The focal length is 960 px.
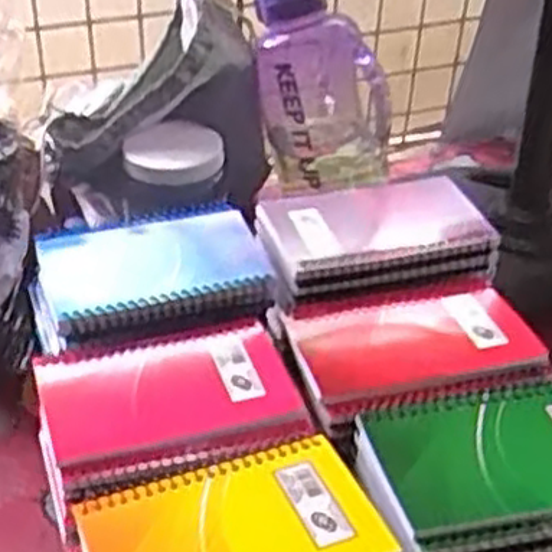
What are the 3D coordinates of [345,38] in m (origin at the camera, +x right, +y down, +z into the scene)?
(0.069, -0.242, 1.015)

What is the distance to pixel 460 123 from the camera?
1.233m

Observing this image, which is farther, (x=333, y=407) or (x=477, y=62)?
(x=477, y=62)

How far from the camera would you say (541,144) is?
0.980 meters

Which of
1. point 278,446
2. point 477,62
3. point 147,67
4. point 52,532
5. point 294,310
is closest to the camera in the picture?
point 278,446

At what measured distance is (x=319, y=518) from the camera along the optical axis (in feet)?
1.446

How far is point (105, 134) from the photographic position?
35.69 inches

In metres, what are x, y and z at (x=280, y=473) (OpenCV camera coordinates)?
(0.002, 0.096, 0.461)

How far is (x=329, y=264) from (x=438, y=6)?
2.216 ft

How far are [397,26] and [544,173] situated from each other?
0.278 metres

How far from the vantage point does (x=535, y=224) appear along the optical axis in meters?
0.921

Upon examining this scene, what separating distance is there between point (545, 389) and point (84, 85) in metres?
0.687

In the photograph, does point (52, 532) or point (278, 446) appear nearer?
point (278, 446)

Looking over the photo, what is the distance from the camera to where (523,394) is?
1.684 feet

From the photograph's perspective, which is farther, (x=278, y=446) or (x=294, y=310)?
(x=294, y=310)

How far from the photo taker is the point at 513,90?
1189 millimetres

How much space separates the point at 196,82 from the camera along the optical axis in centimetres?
91.1

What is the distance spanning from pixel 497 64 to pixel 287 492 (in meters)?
0.852

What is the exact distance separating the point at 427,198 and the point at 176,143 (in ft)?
1.085

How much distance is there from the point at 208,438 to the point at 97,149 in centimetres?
49.6

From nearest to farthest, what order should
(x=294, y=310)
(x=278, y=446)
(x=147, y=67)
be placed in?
(x=278, y=446) → (x=294, y=310) → (x=147, y=67)

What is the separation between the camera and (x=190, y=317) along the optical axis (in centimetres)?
55.1

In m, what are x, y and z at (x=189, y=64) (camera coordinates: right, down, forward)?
(-0.083, -0.199, 0.921)
